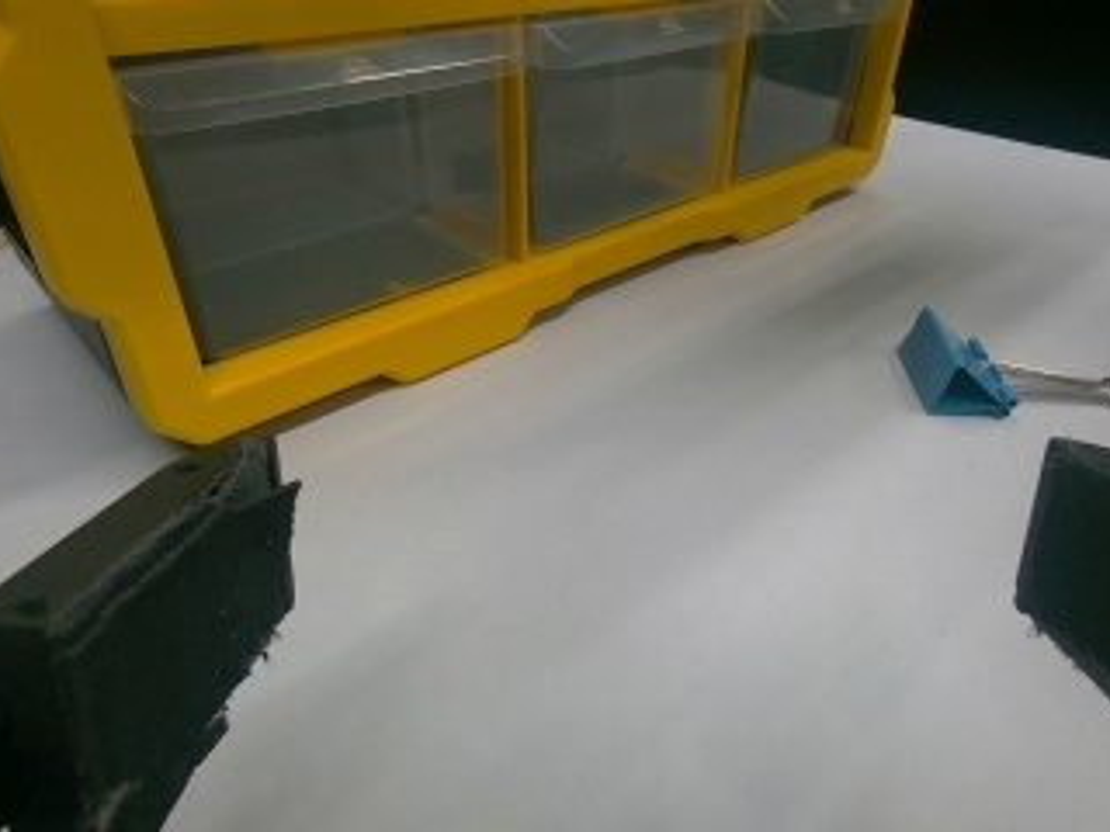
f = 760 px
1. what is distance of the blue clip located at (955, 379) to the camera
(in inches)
10.0 in
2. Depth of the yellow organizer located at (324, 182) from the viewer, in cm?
21.8 cm
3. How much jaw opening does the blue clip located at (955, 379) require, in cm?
2.6 cm
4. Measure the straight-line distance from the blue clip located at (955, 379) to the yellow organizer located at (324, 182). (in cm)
21.2 cm
